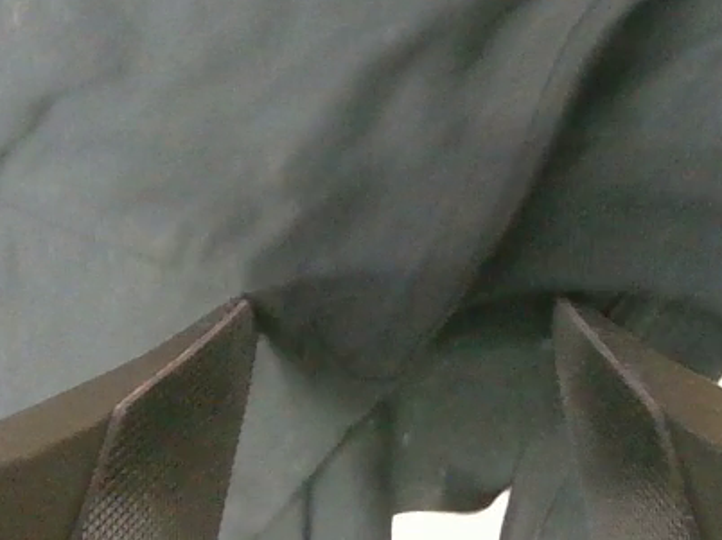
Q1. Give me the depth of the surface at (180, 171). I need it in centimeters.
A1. 15.6 cm.

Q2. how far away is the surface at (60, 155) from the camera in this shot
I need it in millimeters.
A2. 165 mm.

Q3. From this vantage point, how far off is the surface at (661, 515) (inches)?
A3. 3.3 in.

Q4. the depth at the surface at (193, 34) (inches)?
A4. 5.8 in.

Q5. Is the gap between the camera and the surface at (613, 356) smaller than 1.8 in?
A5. No.

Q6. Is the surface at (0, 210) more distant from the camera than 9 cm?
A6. Yes.

